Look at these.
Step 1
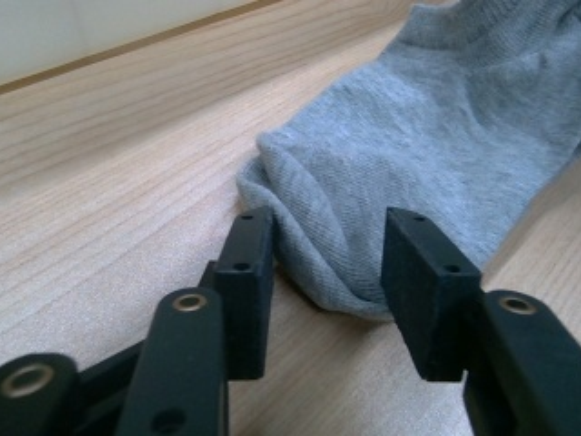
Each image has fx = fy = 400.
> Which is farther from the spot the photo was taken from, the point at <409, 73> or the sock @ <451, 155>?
The point at <409, 73>.
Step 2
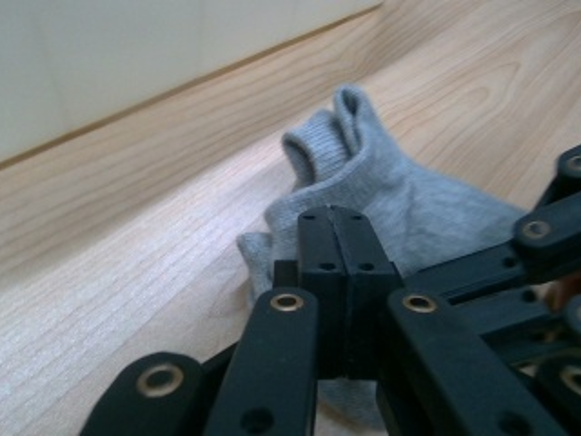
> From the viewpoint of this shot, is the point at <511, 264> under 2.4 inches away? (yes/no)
No.
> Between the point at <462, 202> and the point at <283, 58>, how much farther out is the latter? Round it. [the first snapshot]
2 inches.
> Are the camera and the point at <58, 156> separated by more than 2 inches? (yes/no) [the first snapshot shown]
Yes.
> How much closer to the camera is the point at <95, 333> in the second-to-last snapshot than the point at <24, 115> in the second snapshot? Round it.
1 inch.
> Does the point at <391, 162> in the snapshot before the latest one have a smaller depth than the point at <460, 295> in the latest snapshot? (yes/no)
No.
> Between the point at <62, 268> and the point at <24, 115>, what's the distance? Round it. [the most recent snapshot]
2 inches.
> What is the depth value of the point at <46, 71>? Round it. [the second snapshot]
5 inches.
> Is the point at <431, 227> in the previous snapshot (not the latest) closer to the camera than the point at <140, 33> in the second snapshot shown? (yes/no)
Yes.
